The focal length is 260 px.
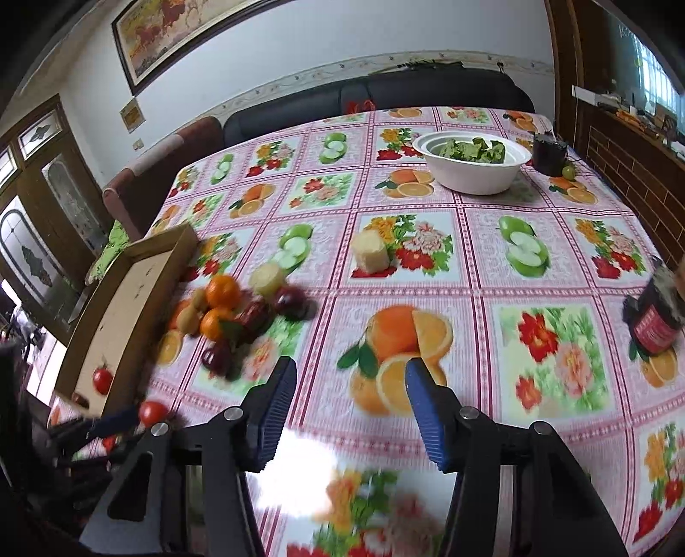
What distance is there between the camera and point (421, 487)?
0.120m

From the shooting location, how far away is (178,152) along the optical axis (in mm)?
1174

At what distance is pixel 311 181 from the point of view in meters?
0.382

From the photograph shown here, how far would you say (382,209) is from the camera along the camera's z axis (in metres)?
0.294

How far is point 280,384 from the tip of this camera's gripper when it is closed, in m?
0.042

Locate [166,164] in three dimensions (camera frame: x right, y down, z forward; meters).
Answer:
(-1.054, -0.756, 1.113)

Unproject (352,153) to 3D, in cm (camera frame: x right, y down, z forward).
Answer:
(0.6, -23.6, 39.6)

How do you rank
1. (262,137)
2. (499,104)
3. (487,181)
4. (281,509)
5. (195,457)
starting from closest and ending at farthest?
(195,457)
(281,509)
(487,181)
(262,137)
(499,104)

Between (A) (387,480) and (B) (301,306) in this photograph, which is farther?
(B) (301,306)

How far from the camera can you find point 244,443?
69 millimetres

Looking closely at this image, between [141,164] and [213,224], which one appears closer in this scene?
[213,224]

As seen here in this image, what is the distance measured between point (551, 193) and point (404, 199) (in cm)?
20.7

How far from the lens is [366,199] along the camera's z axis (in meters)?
0.313

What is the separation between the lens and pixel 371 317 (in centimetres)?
20.8

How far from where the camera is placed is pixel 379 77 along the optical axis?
1.065 metres

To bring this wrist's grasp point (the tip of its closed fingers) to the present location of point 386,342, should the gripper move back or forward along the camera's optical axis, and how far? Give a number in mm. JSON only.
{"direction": "forward", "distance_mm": 61}

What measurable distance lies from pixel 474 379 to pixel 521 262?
0.414ft

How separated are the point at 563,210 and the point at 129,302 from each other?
0.612 m

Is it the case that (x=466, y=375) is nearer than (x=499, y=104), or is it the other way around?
(x=466, y=375)

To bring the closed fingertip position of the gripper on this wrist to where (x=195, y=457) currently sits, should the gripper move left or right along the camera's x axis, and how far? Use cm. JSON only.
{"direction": "left", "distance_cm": 5.0}

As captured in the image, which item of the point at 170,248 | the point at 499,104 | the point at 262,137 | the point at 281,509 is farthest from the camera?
the point at 499,104

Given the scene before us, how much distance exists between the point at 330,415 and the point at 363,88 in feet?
4.858

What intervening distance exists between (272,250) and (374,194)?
145mm

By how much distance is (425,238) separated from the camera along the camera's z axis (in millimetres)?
251

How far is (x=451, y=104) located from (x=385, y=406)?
145.3cm

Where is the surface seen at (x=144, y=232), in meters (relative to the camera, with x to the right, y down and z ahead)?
(-1.113, -0.345, 1.085)

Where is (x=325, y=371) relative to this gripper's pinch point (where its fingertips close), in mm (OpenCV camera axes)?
(-18, 18, 57)
